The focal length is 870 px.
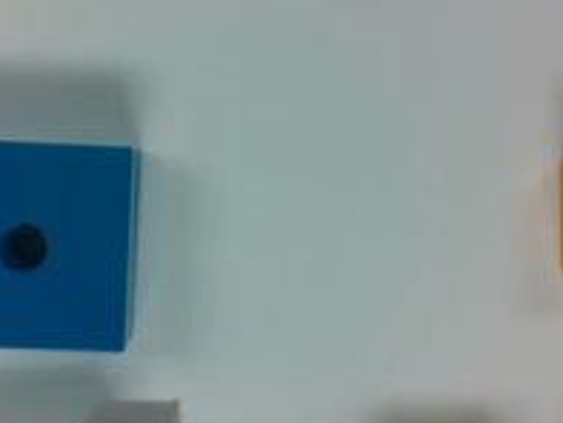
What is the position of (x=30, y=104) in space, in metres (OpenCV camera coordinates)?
(-0.091, -0.039, 0.312)

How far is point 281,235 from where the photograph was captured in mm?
321

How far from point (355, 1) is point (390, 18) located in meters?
0.014

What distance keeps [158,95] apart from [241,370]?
0.344 feet

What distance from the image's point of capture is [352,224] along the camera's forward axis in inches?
12.68

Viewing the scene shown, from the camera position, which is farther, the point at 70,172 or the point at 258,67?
the point at 258,67

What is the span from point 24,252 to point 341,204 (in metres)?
0.115

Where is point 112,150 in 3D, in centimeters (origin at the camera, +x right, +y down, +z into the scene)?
(-5.6, -2.0, 28.7)

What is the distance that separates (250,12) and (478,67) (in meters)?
0.085

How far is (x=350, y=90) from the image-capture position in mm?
319

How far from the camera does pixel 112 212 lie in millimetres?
288

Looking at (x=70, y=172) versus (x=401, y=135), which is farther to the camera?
(x=401, y=135)

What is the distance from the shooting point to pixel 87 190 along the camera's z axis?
287mm

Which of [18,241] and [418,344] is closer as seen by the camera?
[18,241]

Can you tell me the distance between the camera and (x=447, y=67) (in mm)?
321

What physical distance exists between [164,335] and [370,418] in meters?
0.081

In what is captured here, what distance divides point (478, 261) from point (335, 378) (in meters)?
0.067

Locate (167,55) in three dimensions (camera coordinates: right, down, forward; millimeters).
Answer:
(-41, -57, 314)

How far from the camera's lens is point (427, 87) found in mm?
321

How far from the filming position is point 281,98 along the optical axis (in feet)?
1.043

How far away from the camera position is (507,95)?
0.323 metres
